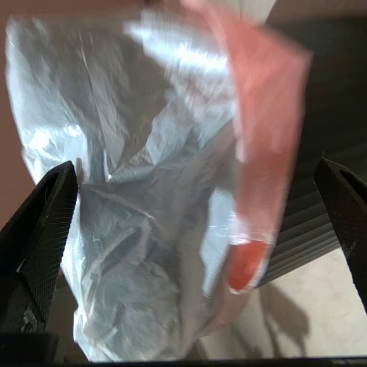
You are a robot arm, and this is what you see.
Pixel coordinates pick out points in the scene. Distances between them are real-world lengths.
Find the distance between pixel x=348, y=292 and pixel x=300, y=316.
Looks like 13.6 cm.
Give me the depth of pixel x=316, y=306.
About 46.0 cm from the camera.
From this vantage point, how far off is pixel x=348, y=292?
It's about 39.6 cm away.
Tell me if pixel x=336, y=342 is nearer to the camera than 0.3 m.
No
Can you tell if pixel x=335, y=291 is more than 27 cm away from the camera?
Yes
